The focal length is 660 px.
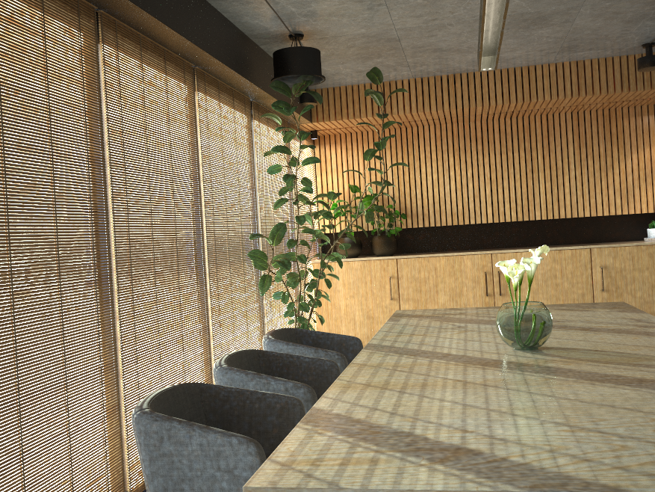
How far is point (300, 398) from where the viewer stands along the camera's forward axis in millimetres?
3449

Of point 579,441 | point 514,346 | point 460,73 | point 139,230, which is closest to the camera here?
point 579,441

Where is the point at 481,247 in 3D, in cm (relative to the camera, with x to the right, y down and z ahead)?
(219, 3, 942)

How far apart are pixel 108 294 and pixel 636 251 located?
22.0 ft

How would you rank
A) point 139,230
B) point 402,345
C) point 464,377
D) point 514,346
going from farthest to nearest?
point 139,230 > point 402,345 > point 514,346 > point 464,377

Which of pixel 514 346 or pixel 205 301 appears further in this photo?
pixel 205 301

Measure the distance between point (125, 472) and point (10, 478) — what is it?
1.10 m

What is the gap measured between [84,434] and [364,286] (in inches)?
222

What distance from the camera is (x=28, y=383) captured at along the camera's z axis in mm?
3240

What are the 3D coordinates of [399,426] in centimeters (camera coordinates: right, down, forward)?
(25, 62, 227)

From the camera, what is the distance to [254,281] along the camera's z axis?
6.94 meters

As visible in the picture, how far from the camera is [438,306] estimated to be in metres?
8.77

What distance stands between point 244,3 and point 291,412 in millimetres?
3480

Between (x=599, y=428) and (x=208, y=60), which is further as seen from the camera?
(x=208, y=60)

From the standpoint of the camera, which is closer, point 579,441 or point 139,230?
point 579,441

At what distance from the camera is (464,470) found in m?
1.82

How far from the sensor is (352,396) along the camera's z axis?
273 centimetres

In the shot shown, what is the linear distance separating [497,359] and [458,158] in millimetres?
6291

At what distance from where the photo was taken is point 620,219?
29.6 feet

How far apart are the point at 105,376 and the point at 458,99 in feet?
18.8

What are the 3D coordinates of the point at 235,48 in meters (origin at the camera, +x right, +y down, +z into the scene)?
(-0.80, -1.72, 5.78)

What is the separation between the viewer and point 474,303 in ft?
28.4

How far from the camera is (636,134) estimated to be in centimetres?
881
